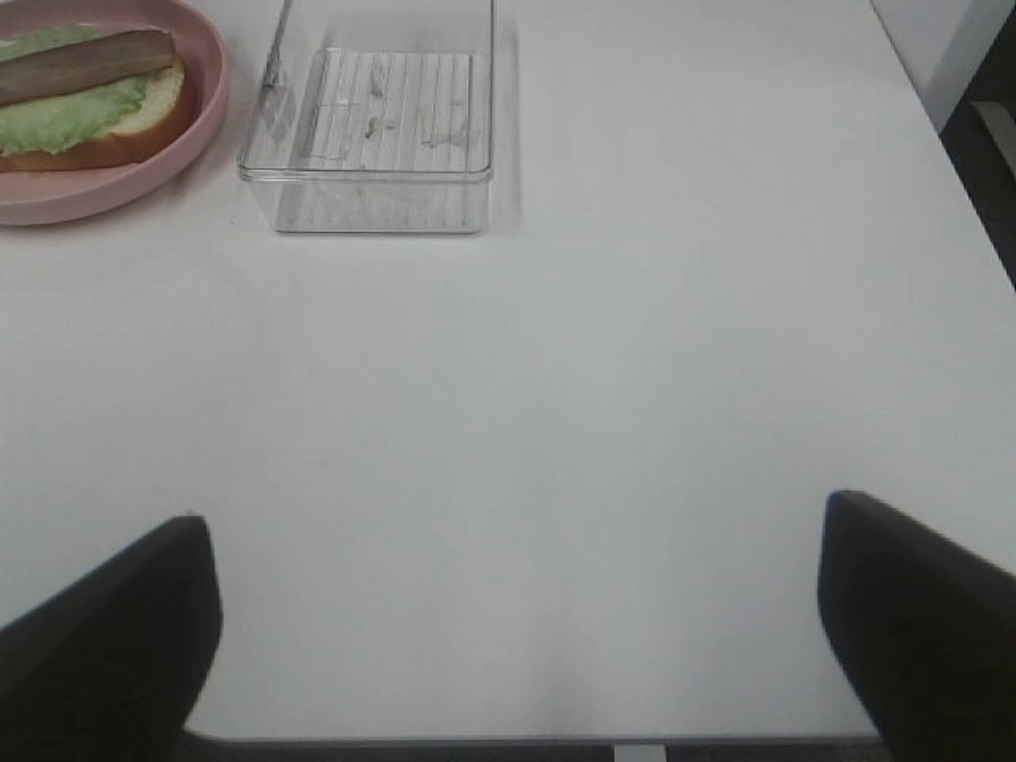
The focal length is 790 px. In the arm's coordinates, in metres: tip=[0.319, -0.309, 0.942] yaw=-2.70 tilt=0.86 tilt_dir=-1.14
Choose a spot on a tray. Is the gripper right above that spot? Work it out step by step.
Tray: at (381, 134)
Spot straight below the gripper: (486, 699)
Gap right in the picture ≈ -0.069 m
Gap up in the picture ≈ 0.327 m
Picture right, in the arm's axes = (cos(yaw), sin(yaw)) = (cos(-2.70), sin(-2.70)) = (-0.904, -0.427)
Picture up, in the arm's axes = (-sin(yaw), cos(yaw)) = (0.427, -0.904)
Move = gap right × picture right + gap up × picture up = -0.069 × (-0.904, -0.427) + 0.327 × (0.427, -0.904) = (0.202, -0.266) m
Target = tip + move = (0.319, -0.309) + (0.202, -0.266) = (0.521, -0.575) m
Distance to move = √(0.202² + (-0.266)²) = 0.334 m
Lined up (within 0.02 m)? 0.334 ≥ 0.02, so no
